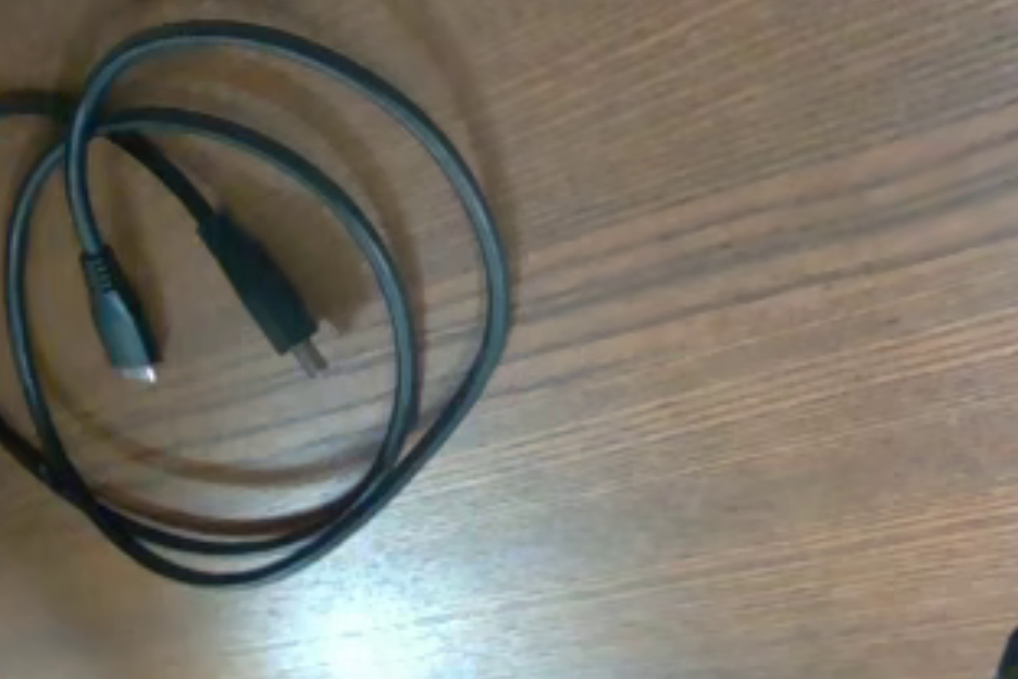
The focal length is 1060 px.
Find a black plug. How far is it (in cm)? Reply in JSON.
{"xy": [262, 285], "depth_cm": 28.6}
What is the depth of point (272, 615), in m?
0.36
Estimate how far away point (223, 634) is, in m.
0.37
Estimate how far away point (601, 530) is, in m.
0.30
